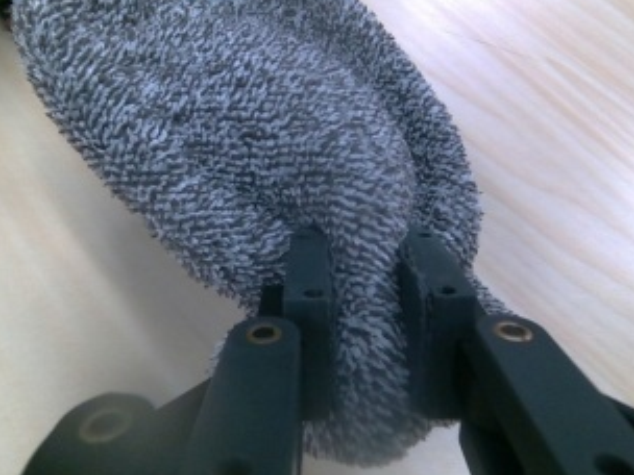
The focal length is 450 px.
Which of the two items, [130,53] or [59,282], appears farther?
[59,282]

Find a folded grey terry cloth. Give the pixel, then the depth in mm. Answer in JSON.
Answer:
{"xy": [245, 132], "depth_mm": 96}

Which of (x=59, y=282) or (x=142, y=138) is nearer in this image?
(x=142, y=138)

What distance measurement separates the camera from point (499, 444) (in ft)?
0.211

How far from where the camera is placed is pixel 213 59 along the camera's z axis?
0.102m

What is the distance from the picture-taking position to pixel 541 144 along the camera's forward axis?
19.7 cm

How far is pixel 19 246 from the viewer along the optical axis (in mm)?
163

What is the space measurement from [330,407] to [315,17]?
106 mm

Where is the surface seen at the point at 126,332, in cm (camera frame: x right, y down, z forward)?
(-6.5, 3.2, 15.4)

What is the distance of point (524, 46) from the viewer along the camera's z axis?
0.220 meters

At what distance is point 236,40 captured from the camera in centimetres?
10.9

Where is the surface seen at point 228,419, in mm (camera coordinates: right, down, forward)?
(-10, 21, 52)

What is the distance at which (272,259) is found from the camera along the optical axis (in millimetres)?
91

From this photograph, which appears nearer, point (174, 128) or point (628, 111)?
point (174, 128)

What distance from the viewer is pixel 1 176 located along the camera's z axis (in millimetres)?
174

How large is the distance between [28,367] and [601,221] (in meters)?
0.220

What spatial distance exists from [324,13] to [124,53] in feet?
0.194

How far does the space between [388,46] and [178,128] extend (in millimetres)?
69
